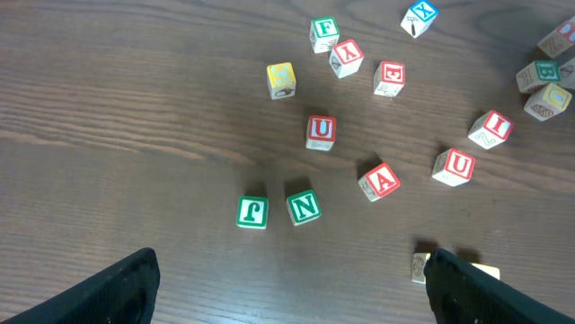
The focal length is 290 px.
8 centimetres wide hole, the yellow-faced cube at [280, 71] pass or not
Return a boolean.
true
Jaw opening for the red-faced cube at [378, 183]? Round it. Write numbers in words.
four centimetres
Quick check: width of the green-lettered cube at [252, 207]? Round it. Write numbers in words.
three centimetres
Depth estimate for the green-lettered cube at [252, 207], please. Round it. Write numbers in words.
thirty centimetres
